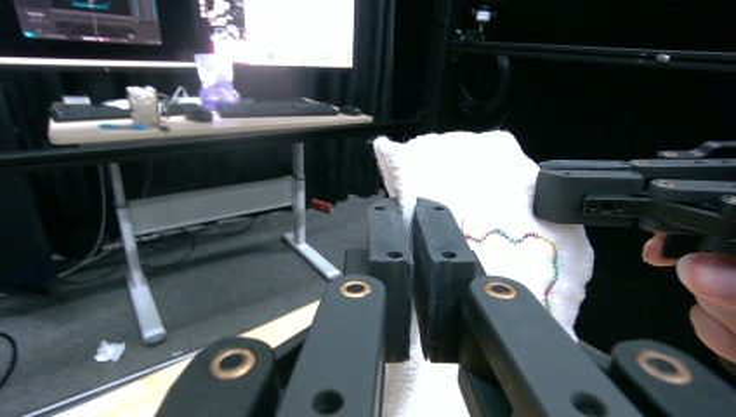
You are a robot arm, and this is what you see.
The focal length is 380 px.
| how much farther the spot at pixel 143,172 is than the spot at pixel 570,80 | 0.54 metres. |
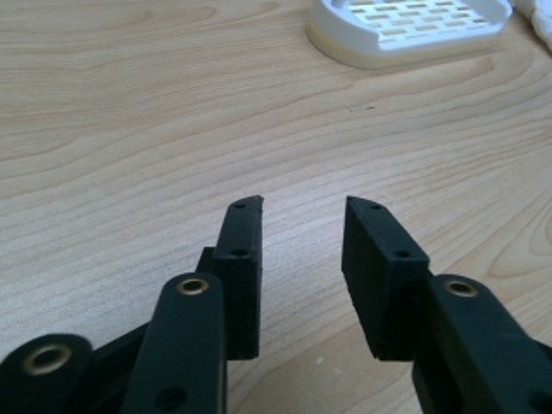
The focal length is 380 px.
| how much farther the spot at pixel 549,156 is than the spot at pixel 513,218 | 0.04 metres. |
